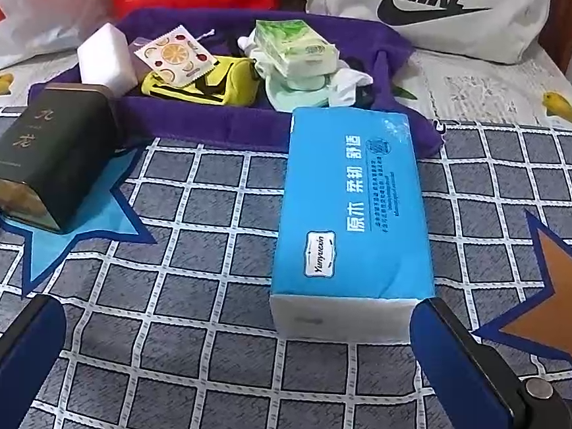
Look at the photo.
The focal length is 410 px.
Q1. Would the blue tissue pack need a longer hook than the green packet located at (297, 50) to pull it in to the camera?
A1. no

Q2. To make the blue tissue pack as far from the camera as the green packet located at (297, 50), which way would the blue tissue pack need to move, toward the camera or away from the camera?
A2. away from the camera

